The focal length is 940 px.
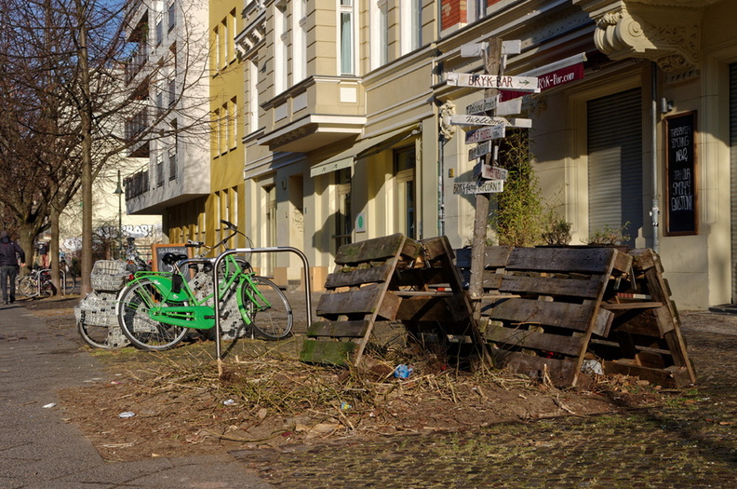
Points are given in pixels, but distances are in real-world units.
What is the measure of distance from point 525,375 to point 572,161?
8566 millimetres

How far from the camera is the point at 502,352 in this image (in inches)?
252

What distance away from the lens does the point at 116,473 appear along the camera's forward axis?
4.35 metres

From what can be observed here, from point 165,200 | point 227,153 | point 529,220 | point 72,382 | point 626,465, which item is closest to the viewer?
point 626,465

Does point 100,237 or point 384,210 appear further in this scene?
point 100,237

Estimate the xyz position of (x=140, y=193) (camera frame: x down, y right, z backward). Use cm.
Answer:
(-256, -1139, -4706)

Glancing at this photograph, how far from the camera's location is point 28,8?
17.2 meters

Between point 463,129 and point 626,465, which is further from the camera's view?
point 463,129

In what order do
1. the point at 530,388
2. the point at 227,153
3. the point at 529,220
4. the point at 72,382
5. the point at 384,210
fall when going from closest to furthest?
the point at 530,388
the point at 72,382
the point at 529,220
the point at 384,210
the point at 227,153

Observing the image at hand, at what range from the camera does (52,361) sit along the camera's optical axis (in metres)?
8.98

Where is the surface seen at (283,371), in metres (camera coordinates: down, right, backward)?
(0.87, -0.59, -6.49)

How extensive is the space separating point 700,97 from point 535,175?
3534 mm

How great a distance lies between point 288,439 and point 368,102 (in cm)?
1605

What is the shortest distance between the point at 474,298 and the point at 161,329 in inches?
167

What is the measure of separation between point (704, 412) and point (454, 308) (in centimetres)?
168

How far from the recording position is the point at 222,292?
9516 mm

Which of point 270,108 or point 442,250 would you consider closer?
point 442,250

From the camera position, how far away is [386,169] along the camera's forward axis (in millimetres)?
20438

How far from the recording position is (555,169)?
47.1ft

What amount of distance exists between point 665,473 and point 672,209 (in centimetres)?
840

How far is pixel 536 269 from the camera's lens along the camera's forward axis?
6.38 meters

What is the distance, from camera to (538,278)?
6.36 meters

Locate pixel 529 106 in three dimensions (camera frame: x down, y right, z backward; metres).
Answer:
(-2.17, 2.54, -14.79)
